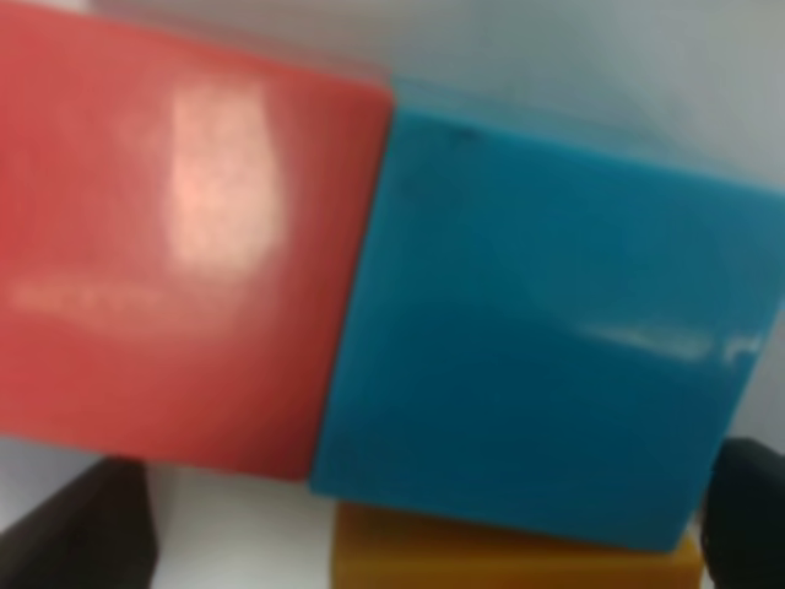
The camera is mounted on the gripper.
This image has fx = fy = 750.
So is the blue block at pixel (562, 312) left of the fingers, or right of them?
Right.
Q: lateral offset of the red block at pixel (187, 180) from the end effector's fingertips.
0.024 m to the left.
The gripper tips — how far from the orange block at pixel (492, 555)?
0.029 m.
